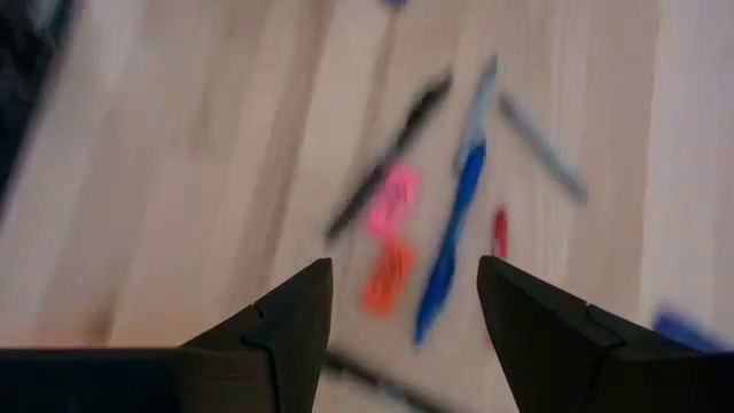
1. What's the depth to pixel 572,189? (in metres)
I'd say 0.249 metres.
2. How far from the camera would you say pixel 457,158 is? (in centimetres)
Pixel 457,158 sits about 25.1 centimetres away.
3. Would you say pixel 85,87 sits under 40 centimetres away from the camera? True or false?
true
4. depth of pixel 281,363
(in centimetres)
I'd estimate 6.3 centimetres.
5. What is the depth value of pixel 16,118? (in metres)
I'd say 0.251 metres.
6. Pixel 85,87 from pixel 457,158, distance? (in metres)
That's roughly 0.264 metres.
